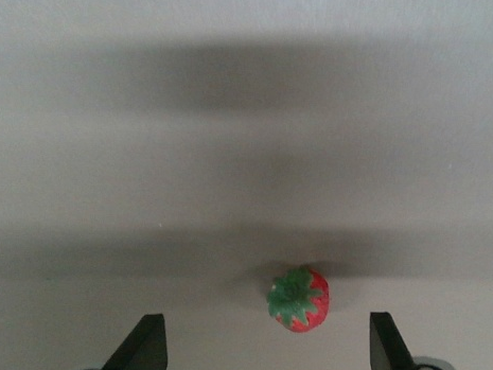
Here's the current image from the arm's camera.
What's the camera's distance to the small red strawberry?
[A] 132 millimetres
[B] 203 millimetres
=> B
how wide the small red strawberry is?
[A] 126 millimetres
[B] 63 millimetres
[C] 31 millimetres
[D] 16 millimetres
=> C
